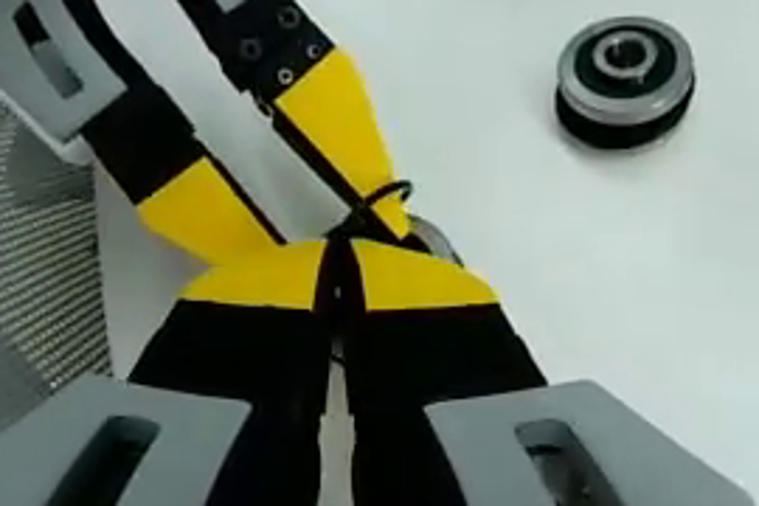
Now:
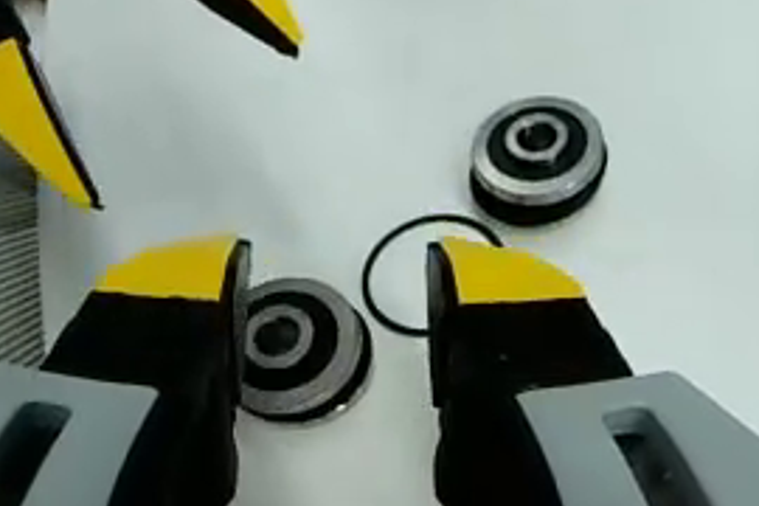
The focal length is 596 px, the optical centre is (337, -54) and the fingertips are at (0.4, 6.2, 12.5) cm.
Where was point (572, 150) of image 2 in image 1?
[661, 68]
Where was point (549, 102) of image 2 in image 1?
[635, 21]
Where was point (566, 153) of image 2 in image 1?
[655, 71]
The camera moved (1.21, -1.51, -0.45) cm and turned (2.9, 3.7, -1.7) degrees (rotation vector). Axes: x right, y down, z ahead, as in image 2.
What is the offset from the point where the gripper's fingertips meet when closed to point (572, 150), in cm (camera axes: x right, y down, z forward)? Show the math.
Match in image 1: (661, 68)
Lens distortion: too large to triangulate
Depth ~ 16.0 cm
Right of the camera ~ 7.0 cm
Down from the camera ~ 6.0 cm
From the fingertips = (right, down, depth) - fingertips = (7.0, 6.0, 16.0) - (0.4, 6.2, 12.5) = (6.6, -0.2, 3.5) cm
Would closing now pinch that exact spot? no
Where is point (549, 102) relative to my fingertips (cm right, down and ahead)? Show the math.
Match in image 1: (635, 21)
Lens distortion: significant, but it mostly cancels in the depth
Corrected for the turn = (635, 21) rotated by (-2.9, -3.7, 1.7) degrees = (588, 57)
Shift in y = 57 - 102 = -45 px
Pixels from centre = 57 - (-54) = 111 px
Depth = (focal length * move down - pixels from centre * move ahead) / shift = (596 * (-1.51) - 111 * (-0.45)) / (-45) = (-899.96 - (-49.95)) / (-45) = -850.01 / (-45) = 18.9 cm
Right of the camera ~ 7.2 cm
Down from the camera ~ 5.3 cm
From the fingertips = (right, down, depth) - fingertips = (7.2, 5.3, 18.9) - (0.4, 6.2, 12.5) = (6.8, -0.9, 6.4) cm
Would closing now pinch that exact spot? no
